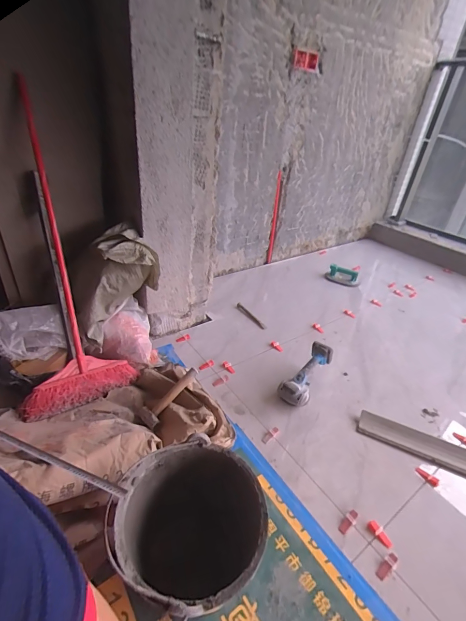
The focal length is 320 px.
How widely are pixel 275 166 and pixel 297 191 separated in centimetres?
27.3

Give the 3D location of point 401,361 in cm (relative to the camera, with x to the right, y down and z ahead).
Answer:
(79.2, 23.9, 152.8)

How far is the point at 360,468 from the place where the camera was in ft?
3.45

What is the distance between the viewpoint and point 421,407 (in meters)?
1.29

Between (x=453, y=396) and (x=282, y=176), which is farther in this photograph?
(x=282, y=176)

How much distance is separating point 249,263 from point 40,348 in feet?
4.63

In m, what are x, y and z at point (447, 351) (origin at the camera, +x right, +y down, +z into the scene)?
(1.075, 0.204, 1.636)

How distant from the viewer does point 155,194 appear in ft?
3.81

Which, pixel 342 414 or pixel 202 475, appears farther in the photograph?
pixel 342 414

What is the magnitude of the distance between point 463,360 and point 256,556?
146.1 centimetres

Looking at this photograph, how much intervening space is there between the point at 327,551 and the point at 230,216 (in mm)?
1619

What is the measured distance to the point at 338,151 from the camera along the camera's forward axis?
2.21 m

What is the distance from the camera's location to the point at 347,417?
3.963ft

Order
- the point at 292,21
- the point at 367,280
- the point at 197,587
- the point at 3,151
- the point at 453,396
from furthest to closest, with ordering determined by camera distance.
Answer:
1. the point at 367,280
2. the point at 292,21
3. the point at 453,396
4. the point at 3,151
5. the point at 197,587

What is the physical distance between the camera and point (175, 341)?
1.49 meters

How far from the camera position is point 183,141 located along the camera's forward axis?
1.15 metres

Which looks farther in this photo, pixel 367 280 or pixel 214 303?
pixel 367 280

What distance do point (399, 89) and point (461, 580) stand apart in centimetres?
271.9

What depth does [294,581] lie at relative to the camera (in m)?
0.78

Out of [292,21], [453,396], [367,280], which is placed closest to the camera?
[453,396]

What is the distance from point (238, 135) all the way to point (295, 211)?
2.316 feet

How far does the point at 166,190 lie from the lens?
1.16 meters

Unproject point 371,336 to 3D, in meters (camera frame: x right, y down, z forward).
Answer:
(0.719, 0.134, 1.684)
